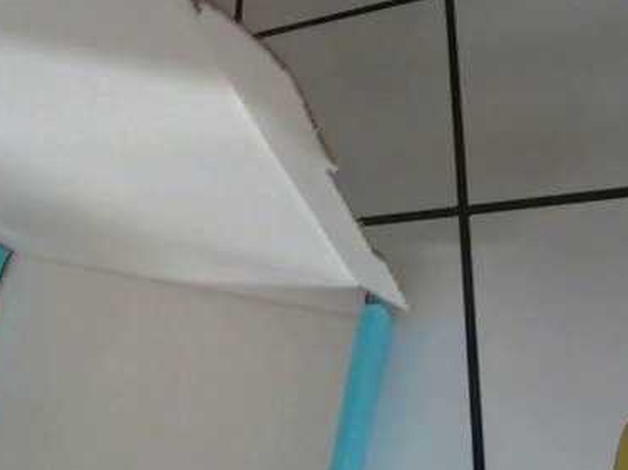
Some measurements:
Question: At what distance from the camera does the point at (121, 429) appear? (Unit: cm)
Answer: Roughly 26.2 centimeters.

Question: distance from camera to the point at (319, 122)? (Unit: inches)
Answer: 11.0 inches.

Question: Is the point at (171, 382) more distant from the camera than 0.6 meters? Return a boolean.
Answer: false

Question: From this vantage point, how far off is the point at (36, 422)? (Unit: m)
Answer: The point at (36, 422) sits about 0.277 meters away.

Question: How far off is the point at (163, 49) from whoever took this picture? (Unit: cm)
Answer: Approximately 12.8 centimeters.

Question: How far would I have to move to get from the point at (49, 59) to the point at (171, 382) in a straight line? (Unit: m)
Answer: About 0.154 meters apart.

